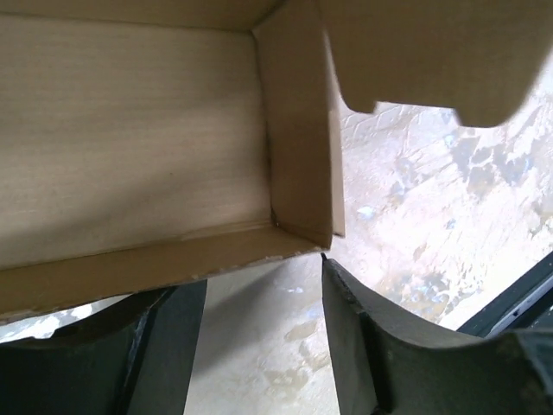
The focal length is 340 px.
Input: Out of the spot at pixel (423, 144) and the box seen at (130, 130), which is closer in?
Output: the box seen at (130, 130)
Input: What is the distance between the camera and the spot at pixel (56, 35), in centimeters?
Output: 11.9 centimeters
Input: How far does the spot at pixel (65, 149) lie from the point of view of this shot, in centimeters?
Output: 12.4 centimeters
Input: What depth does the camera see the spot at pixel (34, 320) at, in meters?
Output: 0.128 meters
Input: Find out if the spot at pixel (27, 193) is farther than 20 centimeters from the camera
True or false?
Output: false
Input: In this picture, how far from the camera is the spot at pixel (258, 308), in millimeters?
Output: 166 millimeters
